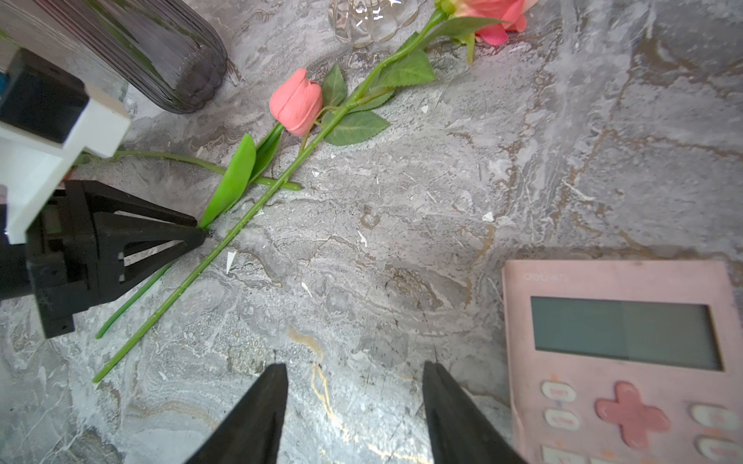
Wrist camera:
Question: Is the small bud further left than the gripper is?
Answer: Yes

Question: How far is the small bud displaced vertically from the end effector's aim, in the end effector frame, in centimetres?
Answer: Up 8.0 centimeters

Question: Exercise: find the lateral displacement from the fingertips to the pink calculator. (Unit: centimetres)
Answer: Right 11.4 centimeters

